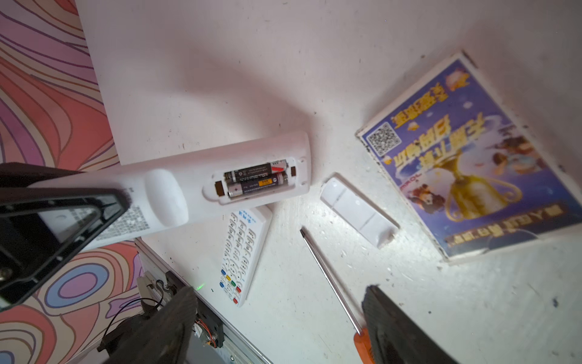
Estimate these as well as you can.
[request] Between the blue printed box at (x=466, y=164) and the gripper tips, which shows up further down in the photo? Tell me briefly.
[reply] In the photo, the gripper tips appear further down.
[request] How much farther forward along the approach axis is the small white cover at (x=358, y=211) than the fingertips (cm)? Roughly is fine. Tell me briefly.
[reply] The small white cover: 7 centimetres.
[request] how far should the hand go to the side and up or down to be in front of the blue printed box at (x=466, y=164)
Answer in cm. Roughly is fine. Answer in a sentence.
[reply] I'd say 9 centimetres right and 5 centimetres up.
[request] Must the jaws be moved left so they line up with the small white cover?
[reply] No.
